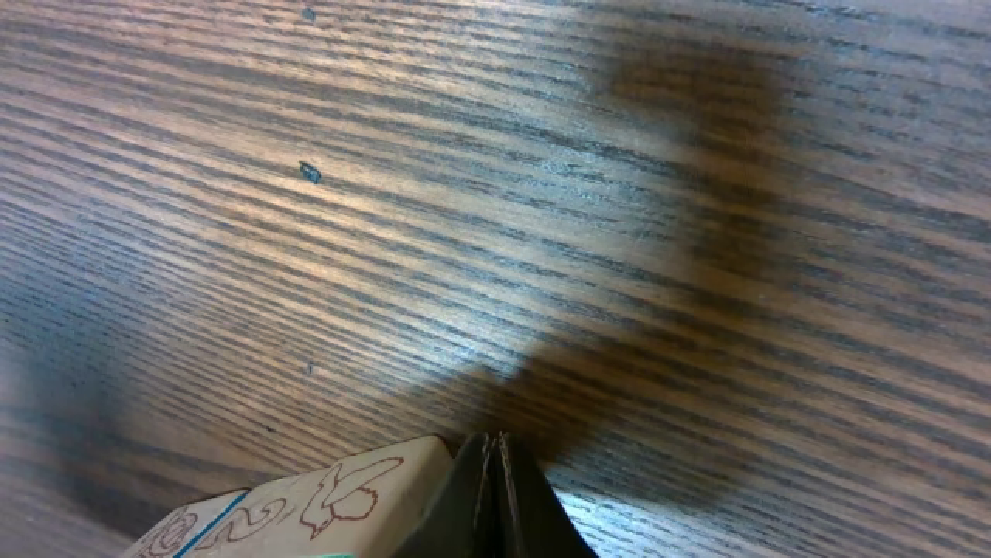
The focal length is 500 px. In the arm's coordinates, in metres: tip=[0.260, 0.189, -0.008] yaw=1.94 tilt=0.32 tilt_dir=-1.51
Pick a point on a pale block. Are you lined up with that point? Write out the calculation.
Pale block: pixel (310, 496)
Spot straight below the gripper: (494, 451)
Offset right in the picture ≈ -0.036 m
Offset up in the picture ≈ -0.012 m
Picture right, in the arm's axes = (cos(yaw), sin(yaw)) = (cos(1.94), sin(1.94)) = (-0.361, 0.933)
Picture up, in the arm's axes = (-sin(yaw), cos(yaw)) = (-0.933, -0.361)
Move = offset right × picture right + offset up × picture up = -0.036 × (-0.361, 0.933) + (-0.012) × (-0.933, -0.361) = (0.024, -0.029) m
Goal = tip + move = (0.260, 0.189) + (0.024, -0.029) = (0.284, 0.160) m
Distance to move = √(0.024² + (-0.029)²) = 0.038 m
Lined up (within 0.02 m)? 0.038 ≥ 0.02, so no
